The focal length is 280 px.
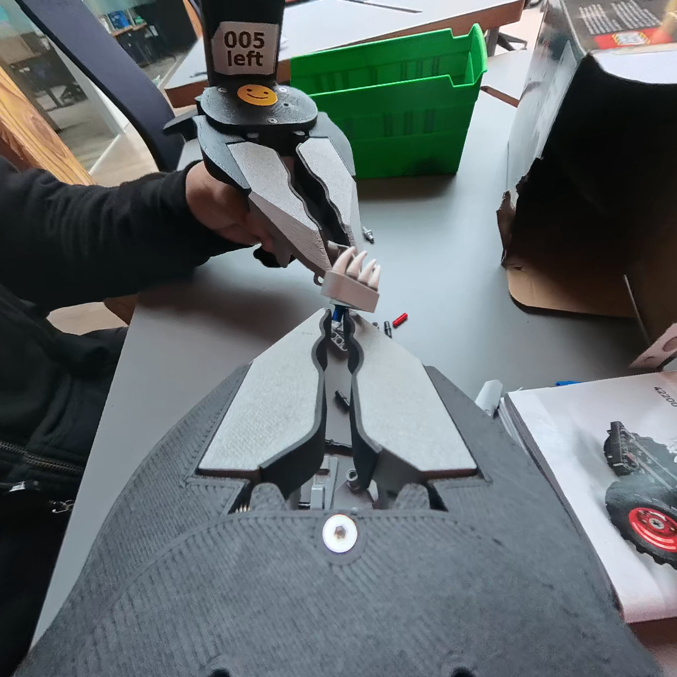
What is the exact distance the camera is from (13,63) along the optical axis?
2.76 m

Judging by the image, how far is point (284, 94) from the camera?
193 mm

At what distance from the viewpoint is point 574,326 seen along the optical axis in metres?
0.22

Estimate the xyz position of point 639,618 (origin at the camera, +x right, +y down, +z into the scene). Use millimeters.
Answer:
(118, 110, 111)

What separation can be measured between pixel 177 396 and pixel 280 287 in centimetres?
13.9

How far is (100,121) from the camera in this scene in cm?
361.8

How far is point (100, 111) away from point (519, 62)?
15.551ft

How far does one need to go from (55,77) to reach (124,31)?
1969 mm

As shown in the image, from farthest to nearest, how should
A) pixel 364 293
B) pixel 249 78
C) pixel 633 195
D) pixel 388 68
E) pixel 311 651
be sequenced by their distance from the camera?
pixel 388 68 → pixel 633 195 → pixel 249 78 → pixel 364 293 → pixel 311 651

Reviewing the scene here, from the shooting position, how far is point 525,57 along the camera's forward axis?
22.94 inches

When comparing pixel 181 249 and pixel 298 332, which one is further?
pixel 181 249

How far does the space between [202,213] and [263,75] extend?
10.8 cm

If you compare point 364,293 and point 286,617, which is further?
point 364,293

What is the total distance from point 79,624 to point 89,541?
0.676ft

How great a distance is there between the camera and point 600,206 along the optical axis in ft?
0.90

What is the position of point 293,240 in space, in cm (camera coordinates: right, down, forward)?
(-2.4, -5.1, 14.9)

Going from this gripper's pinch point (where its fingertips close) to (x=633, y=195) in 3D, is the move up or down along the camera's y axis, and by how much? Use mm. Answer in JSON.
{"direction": "up", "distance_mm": 107}

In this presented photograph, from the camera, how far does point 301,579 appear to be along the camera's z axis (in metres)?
0.04

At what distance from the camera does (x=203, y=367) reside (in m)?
0.25

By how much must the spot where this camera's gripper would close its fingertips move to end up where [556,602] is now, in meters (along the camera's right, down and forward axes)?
(0.033, 0.053, -0.110)

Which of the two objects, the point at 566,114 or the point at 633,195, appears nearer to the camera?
the point at 633,195

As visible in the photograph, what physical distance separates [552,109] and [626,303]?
0.15 m

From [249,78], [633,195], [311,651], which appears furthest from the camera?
[633,195]

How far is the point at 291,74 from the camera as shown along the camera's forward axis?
18.63 inches

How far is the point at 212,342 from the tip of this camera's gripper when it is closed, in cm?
16.6

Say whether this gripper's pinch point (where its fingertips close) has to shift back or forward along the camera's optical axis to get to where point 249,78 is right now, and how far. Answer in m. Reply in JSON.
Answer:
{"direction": "forward", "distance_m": 0.039}

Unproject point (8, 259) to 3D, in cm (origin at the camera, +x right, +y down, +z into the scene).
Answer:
(-31.0, -7.4, 26.8)
